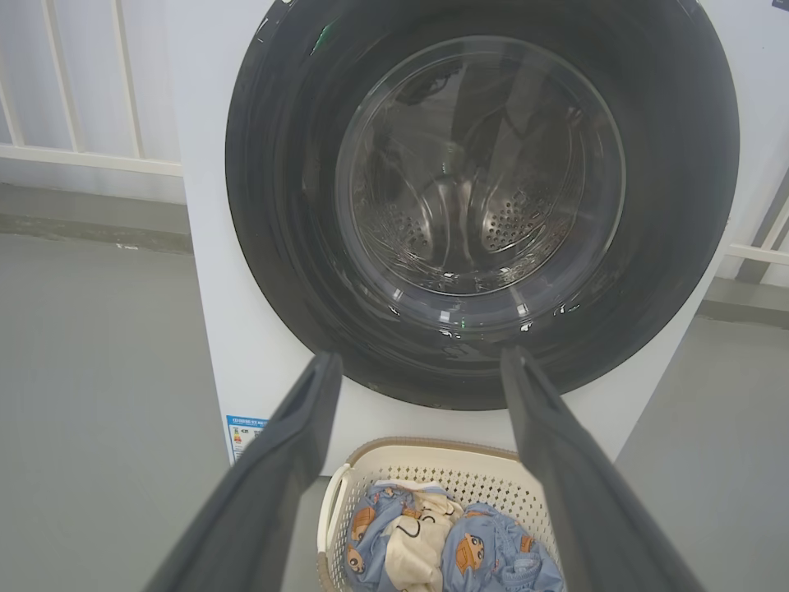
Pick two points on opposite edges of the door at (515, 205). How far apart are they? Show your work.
Real size ~ 46.8 cm
Endpoints: (229, 205), (731, 205)
Apparent size = 731 - 229 = 502 px
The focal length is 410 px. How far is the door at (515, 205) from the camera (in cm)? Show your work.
Distance from the camera = focal length * real size / apparent size = 410 * 46.8 / 502 = 38.2 cm
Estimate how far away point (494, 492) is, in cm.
57.6
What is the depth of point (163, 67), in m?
0.966
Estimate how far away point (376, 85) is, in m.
0.374
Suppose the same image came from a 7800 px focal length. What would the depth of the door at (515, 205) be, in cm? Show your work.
Distance from the camera = focal length * real size / apparent size = 7800 * 46.8 / 502 = 727.2 cm
